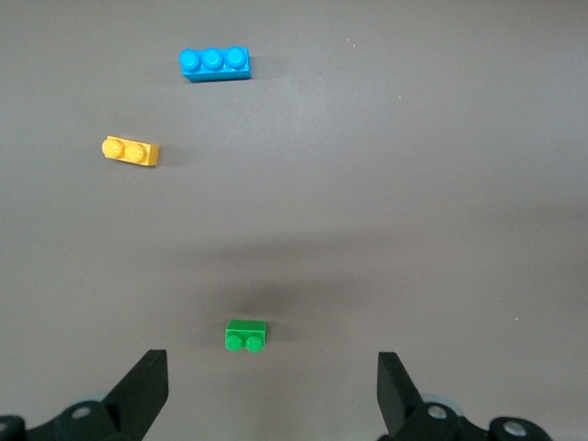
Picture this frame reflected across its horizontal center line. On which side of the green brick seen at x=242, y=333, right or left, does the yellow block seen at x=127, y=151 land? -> Left.
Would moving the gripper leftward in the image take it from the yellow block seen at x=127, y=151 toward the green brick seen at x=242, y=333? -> No.
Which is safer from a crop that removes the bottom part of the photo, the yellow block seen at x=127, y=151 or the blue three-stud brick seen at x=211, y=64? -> The blue three-stud brick.
